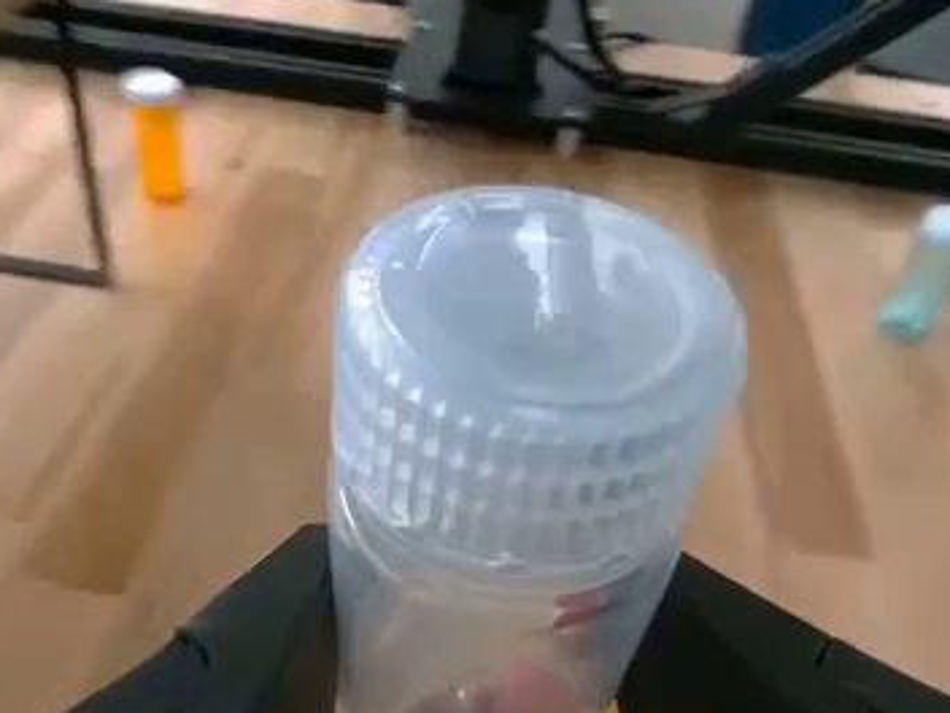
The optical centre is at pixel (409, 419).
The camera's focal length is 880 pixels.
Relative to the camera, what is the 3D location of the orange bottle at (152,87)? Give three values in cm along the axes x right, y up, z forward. [-12.7, 16.5, 43.5]
